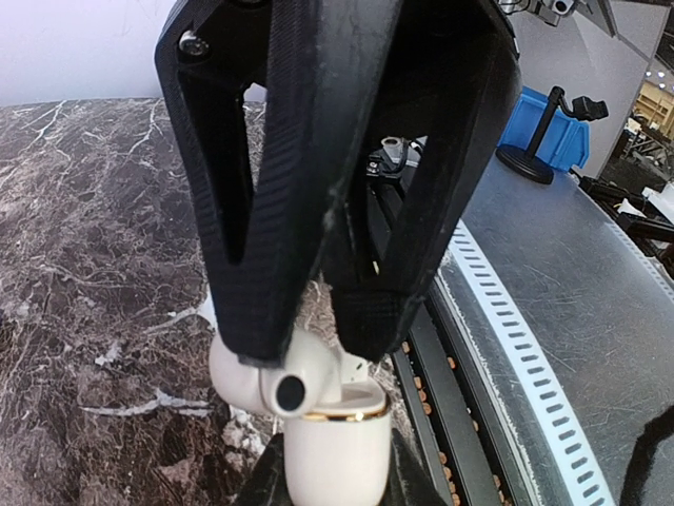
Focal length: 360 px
For the surface at 424,388 and the surface at 249,467, whose distance to the camera is larger? That's the surface at 424,388.
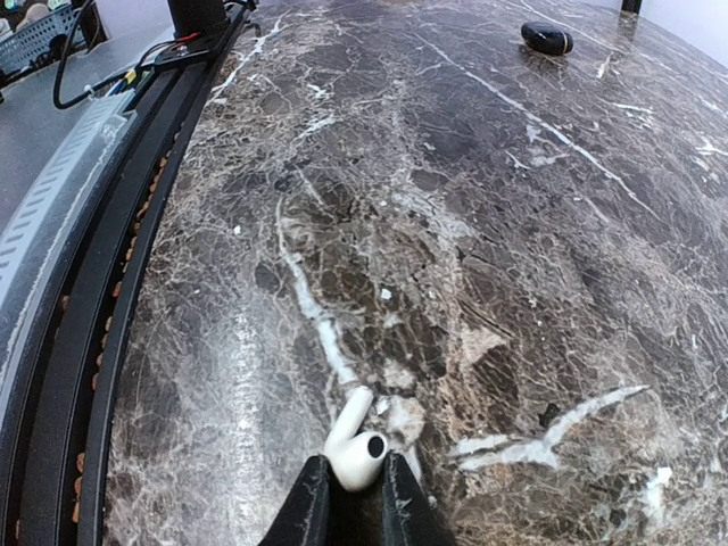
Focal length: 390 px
For the surface at 332,372 and the surface at 322,85, whose distance to the camera is larger? That's the surface at 322,85.
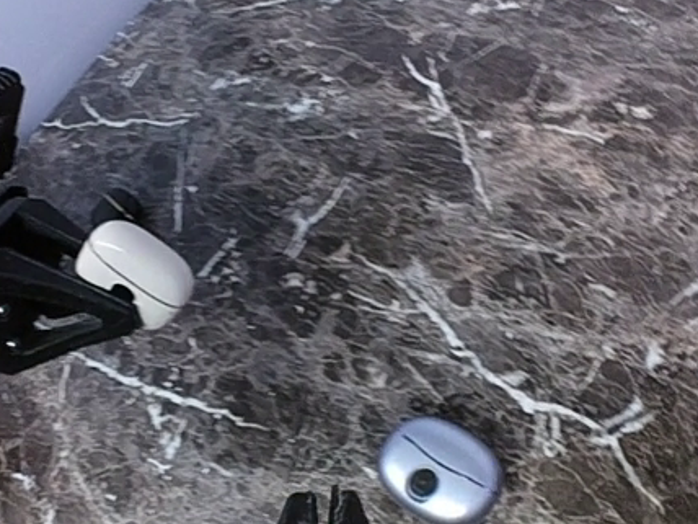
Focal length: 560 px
For the surface at 597,4 and the surface at 579,283, whose distance to the camera is larger? That's the surface at 597,4.
